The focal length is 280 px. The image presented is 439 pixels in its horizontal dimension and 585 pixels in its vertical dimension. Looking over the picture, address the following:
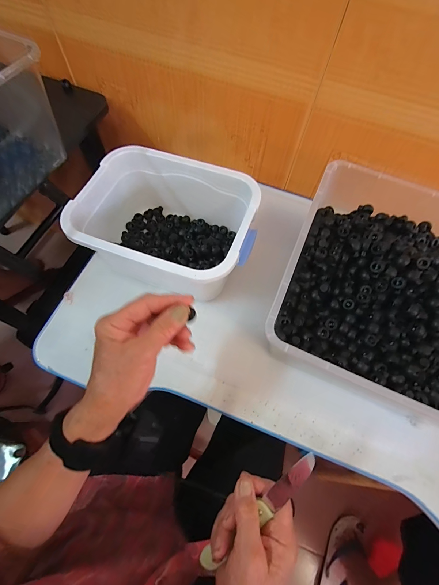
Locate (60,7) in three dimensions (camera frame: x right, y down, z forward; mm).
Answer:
(-253, -454, 439)

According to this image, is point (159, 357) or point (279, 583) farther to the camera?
point (159, 357)

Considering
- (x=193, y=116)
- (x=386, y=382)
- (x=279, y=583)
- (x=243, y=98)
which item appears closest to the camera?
(x=279, y=583)

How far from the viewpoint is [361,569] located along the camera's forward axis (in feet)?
2.625

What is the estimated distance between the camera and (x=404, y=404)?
0.389m

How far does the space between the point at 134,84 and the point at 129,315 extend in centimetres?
47.2

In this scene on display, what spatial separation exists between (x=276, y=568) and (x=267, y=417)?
0.168 metres

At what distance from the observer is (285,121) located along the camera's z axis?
46.2 cm

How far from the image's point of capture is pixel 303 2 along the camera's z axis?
332mm

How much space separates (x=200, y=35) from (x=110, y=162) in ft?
0.720

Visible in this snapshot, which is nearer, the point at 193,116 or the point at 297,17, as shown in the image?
the point at 297,17

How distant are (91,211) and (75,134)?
0.299 meters

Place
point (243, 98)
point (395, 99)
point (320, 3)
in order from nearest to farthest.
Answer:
point (320, 3), point (395, 99), point (243, 98)

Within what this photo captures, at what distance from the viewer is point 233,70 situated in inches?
16.64

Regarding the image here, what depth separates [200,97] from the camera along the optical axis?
1.588 feet

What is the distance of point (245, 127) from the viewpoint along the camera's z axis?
0.496 m

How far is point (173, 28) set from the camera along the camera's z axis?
401 millimetres

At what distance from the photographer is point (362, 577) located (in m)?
0.767

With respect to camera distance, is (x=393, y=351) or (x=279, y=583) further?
(x=393, y=351)

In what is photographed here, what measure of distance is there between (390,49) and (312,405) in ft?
1.561

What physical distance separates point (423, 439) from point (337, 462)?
0.120 meters

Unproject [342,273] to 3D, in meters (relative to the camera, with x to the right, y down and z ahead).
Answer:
(0.164, -0.026, 0.368)

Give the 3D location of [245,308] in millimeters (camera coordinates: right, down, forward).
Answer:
(44, 26, 462)
